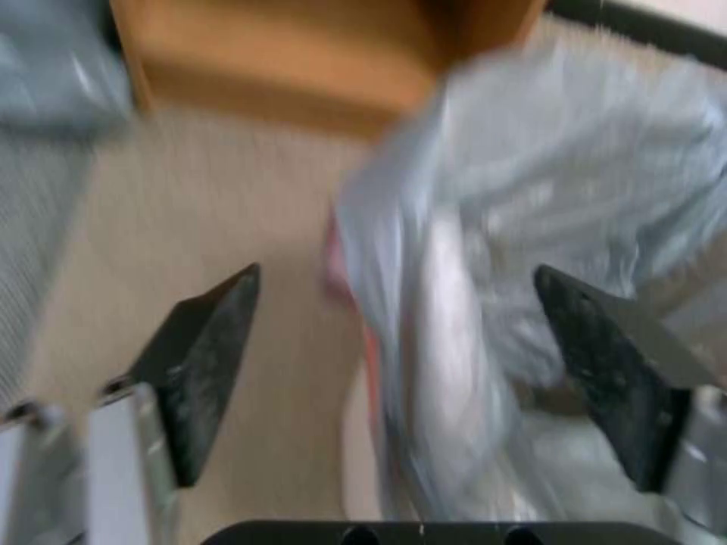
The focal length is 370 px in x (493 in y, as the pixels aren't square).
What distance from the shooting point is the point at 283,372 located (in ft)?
1.13

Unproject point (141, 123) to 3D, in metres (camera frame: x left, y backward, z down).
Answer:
(0.237, -0.388, -0.118)

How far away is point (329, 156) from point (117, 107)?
0.22 m

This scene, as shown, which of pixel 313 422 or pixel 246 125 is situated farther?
pixel 246 125

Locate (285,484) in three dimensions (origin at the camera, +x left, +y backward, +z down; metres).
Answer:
(0.068, -0.313, 0.135)

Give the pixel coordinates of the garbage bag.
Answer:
(530, 189)

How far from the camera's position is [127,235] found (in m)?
0.35

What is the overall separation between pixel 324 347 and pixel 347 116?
8.07 inches

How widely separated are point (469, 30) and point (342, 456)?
395 millimetres

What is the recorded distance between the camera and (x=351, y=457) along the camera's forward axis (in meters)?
0.33

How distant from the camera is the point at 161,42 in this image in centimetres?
36.5

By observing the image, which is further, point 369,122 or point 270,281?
point 369,122

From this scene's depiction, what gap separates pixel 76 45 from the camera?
333 millimetres

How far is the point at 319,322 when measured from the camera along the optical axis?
37.0 centimetres

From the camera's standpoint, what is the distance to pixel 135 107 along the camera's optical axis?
392mm

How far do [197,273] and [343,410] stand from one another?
170 millimetres

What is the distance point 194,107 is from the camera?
1.342ft

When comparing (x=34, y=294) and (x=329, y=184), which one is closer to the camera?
(x=34, y=294)
